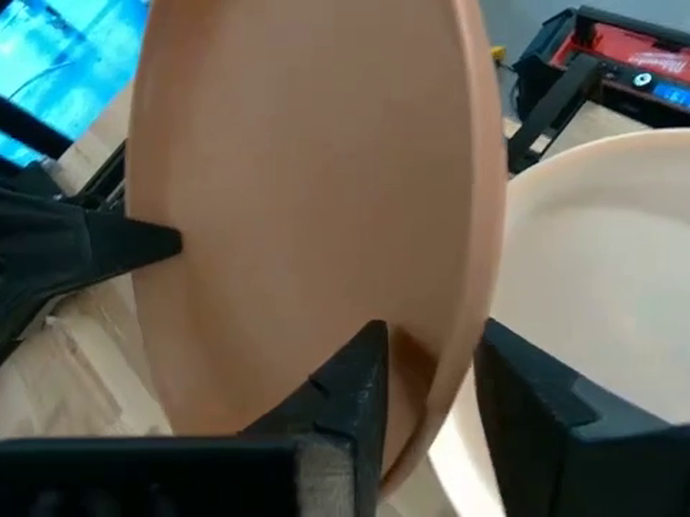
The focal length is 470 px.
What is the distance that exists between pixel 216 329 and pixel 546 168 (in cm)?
16.0

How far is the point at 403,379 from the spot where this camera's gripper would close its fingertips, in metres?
0.012

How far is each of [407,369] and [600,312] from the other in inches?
5.59

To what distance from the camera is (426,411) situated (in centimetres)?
9.7

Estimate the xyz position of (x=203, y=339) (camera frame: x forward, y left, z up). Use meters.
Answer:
(0.206, 0.060, -0.035)

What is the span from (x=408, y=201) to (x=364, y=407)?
0.204 feet

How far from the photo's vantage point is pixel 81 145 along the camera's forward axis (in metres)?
0.659

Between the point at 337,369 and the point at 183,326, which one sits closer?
the point at 337,369

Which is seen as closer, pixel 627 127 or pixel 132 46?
pixel 627 127

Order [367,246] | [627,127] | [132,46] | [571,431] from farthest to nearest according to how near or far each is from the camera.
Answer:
[132,46] → [627,127] → [367,246] → [571,431]

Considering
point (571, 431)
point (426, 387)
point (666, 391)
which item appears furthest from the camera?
point (666, 391)

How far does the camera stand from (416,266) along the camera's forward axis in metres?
0.113

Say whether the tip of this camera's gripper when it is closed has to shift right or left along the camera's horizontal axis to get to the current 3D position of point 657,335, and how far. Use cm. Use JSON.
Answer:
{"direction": "right", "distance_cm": 11.8}

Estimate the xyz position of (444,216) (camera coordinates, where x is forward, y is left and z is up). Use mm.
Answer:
(104, -23, 10)

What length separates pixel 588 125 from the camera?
239mm

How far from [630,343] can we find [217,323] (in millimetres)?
180

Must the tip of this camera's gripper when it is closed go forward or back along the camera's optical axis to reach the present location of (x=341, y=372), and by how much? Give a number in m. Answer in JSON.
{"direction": "back", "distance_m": 0.032}

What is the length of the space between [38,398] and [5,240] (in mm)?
429

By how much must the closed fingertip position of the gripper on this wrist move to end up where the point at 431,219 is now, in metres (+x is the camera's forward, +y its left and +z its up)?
(0.001, 0.000, 0.028)

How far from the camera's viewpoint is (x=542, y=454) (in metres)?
0.066

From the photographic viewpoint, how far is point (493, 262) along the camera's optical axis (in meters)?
0.086

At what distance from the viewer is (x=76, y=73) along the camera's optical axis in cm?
245.2

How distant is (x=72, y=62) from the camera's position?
8.226ft

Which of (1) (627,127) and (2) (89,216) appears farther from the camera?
(1) (627,127)

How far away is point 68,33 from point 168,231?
119.22 inches

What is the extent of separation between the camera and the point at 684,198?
7.57 inches

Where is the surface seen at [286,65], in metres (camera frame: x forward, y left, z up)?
(0.157, 0.019, 0.064)
